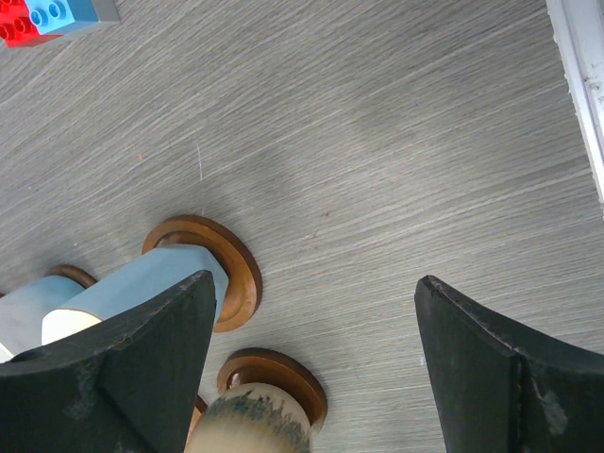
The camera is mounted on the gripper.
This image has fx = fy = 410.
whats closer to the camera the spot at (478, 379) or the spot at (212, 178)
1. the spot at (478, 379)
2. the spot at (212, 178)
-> 1.
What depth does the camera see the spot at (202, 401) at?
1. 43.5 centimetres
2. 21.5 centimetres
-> 1.
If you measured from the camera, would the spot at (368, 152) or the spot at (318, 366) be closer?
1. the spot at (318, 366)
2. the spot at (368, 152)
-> 2.
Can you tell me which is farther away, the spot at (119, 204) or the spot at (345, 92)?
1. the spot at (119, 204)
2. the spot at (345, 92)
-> 1.
